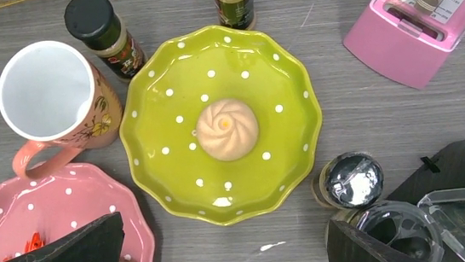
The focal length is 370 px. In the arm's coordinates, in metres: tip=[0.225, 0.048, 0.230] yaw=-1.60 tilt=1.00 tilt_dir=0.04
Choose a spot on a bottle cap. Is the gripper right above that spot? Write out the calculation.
Bottle cap: at (91, 19)
Going straight down, the gripper lands at: (253, 227)
Gap right in the picture ≈ -0.122 m
Gap up in the picture ≈ 0.164 m
Picture right, in the arm's axes = (cos(yaw), sin(yaw)) = (cos(-1.60), sin(-1.60)) = (-0.029, -1.000)
Picture up, in the arm's axes = (-sin(yaw), cos(yaw)) = (1.000, -0.029)
Move = gap right · picture right + gap up · picture up = -0.122 · (-0.029, -1.000) + 0.164 · (1.000, -0.029) = (0.168, 0.117) m
Target = tip + move = (0.225, 0.048) + (0.168, 0.117) = (0.393, 0.165) m
Length of the move = √(0.168² + 0.117²) = 0.205 m
Lined up (within 0.02 m)? 0.205 ≥ 0.02, so no
